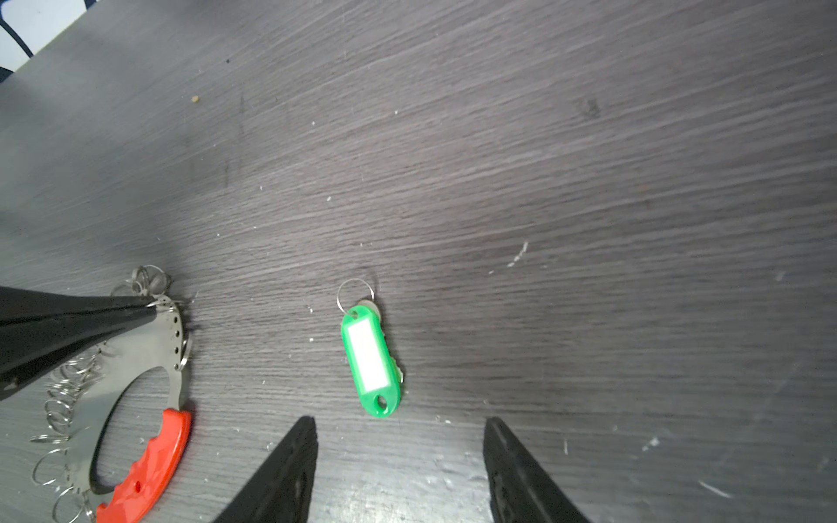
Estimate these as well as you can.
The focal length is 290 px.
Which gripper-frame move puts the fingers right at the curved red plastic segment near (x=137, y=493) in cm? Roughly is fine. Write numbers in words. Left seventeen centimetres, down twelve centimetres, forward five centimetres.
Work out how far left or right the small oblong green plastic tag near (x=376, y=373) is from the claw. [cm] Roughly is fine. Write numbers in words. Left one centimetre.
